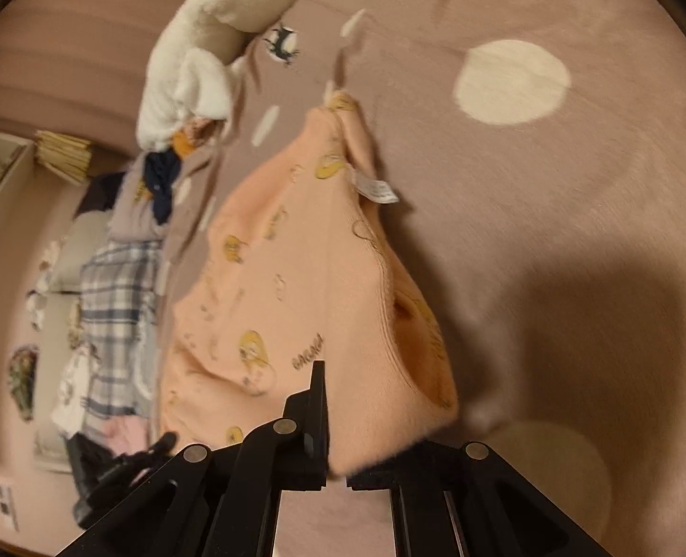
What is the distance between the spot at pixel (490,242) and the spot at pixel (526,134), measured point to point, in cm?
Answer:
5 centimeters
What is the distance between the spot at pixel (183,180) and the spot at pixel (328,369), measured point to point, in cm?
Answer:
58 centimeters
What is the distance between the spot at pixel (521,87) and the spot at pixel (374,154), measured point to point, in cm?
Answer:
10 centimeters
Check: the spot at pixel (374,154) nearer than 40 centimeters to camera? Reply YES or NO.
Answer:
YES
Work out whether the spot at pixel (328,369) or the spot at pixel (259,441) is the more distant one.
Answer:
The spot at pixel (328,369)
